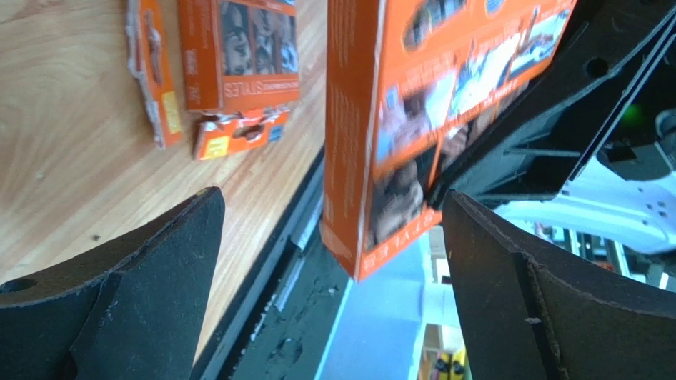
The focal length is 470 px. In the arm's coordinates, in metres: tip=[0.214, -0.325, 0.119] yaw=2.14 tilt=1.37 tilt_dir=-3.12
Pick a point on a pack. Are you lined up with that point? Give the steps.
Pack: at (450, 42)
Spot straight below the gripper: (332, 202)
Error right in the image ≈ -0.010 m, ignoring height (the point only appears right of the landing spot because of the viewpoint)
Error up in the image ≈ 0.046 m
Image right, in the arm's axes = (cos(yaw), sin(yaw)) = (cos(2.14), sin(2.14)) = (-0.539, 0.842)
Image up, in the arm's axes = (-sin(yaw), cos(yaw)) = (-0.842, -0.539)
Move = error right × image right + error up × image up = -0.010 × (-0.539, 0.842) + 0.046 × (-0.842, -0.539) = (-0.033, -0.033) m
Target = tip + move = (0.214, -0.325) + (-0.033, -0.033) = (0.181, -0.358) m
Distance to move = √((-0.033)² + (-0.033)²) = 0.047 m
Lined up (within 0.02 m)? 0.047 ≥ 0.02, so no
